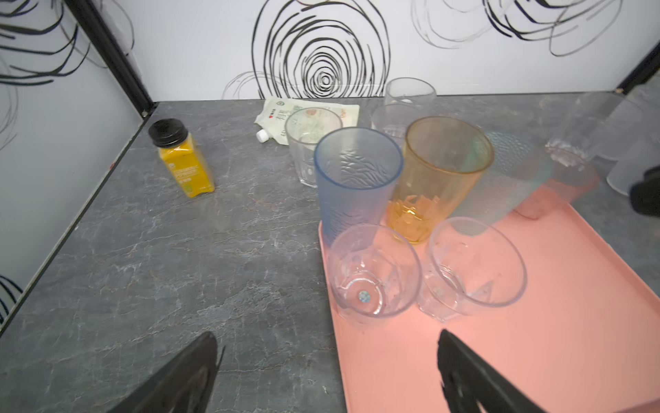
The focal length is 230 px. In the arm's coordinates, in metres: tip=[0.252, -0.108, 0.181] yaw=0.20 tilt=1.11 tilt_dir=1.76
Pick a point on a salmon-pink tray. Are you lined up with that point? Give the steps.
Salmon-pink tray: at (571, 343)
Where the gripper would land if lowered vertically: (320, 376)
Offset right in the picture ~ 0.276 m
Offset up in the picture ~ 0.027 m
Picture right, in the arm's axes = (cos(yaw), sin(yaw)) = (cos(0.20), sin(0.20)) = (0.980, 0.199)
Picture up, in the arm's axes = (-sin(yaw), cos(yaw)) = (-0.199, 0.980)
Move = offset right * picture right + offset up * picture up = 0.276 * (0.980, 0.199) + 0.027 * (-0.199, 0.980) = (0.265, 0.081) m
Goal = tip + move = (0.252, -0.108) + (0.265, 0.081) = (0.517, -0.027) m
Distance to move = sqrt(0.265**2 + 0.081**2) = 0.277 m
Lined up (within 0.02 m)? 0.277 >= 0.02, so no
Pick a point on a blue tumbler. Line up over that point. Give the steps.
Blue tumbler: at (358, 158)
Where the gripper would land if lowered vertically: (320, 376)
Offset right in the picture ~ 0.039 m
Offset up in the picture ~ 0.182 m
Picture right, in the arm's axes = (cos(yaw), sin(yaw)) = (cos(0.20), sin(0.20)) = (0.980, 0.199)
Picture up, in the arm's axes = (-sin(yaw), cos(yaw)) = (-0.199, 0.980)
Move = offset right * picture right + offset up * picture up = 0.039 * (0.980, 0.199) + 0.182 * (-0.199, 0.980) = (0.002, 0.186) m
Goal = tip + move = (0.252, -0.108) + (0.002, 0.186) = (0.254, 0.078) m
Distance to move = sqrt(0.002**2 + 0.186**2) = 0.186 m
Already lined up (within 0.02 m)? 0.186 >= 0.02, so no
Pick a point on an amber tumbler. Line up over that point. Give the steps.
Amber tumbler: at (448, 148)
Where the gripper would land if lowered vertically: (320, 376)
Offset right in the picture ~ 0.139 m
Offset up in the picture ~ 0.190 m
Picture right, in the arm's axes = (cos(yaw), sin(yaw)) = (cos(0.20), sin(0.20)) = (0.980, 0.199)
Picture up, in the arm's axes = (-sin(yaw), cos(yaw)) = (-0.199, 0.980)
Move = offset right * picture right + offset up * picture up = 0.139 * (0.980, 0.199) + 0.190 * (-0.199, 0.980) = (0.098, 0.214) m
Goal = tip + move = (0.252, -0.108) + (0.098, 0.214) = (0.350, 0.106) m
Distance to move = sqrt(0.098**2 + 0.214**2) = 0.235 m
Already lined up (within 0.02 m)? 0.235 >= 0.02, so no
